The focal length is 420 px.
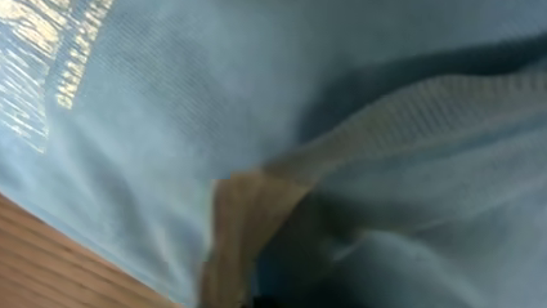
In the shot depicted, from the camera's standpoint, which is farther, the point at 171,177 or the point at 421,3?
the point at 171,177

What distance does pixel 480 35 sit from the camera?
8.8 centimetres

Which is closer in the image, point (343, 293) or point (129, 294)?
point (343, 293)

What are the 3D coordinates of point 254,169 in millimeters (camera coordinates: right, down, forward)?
(-5, 4, 107)

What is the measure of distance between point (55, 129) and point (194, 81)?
0.04 m

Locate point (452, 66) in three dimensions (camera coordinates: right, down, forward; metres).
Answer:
(0.038, -0.019, 0.092)

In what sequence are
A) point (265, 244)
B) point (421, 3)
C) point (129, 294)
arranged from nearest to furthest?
point (421, 3), point (265, 244), point (129, 294)

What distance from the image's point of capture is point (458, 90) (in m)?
0.09

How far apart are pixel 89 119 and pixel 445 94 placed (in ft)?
0.29

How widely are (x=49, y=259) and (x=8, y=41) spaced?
96 millimetres

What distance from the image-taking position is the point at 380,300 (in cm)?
11.2

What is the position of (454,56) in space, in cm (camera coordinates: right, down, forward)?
(3.8, -2.1, 9.1)

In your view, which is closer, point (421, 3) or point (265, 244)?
point (421, 3)

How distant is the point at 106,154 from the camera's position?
0.11m

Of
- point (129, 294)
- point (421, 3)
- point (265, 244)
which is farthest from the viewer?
point (129, 294)

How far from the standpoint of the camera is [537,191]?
0.308 feet

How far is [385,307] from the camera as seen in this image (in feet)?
0.37

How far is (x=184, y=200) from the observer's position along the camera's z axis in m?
0.12

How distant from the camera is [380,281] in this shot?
0.11 metres

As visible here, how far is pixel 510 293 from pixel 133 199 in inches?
3.96

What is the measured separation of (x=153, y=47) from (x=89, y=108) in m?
0.03

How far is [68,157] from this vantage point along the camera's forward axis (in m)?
0.12
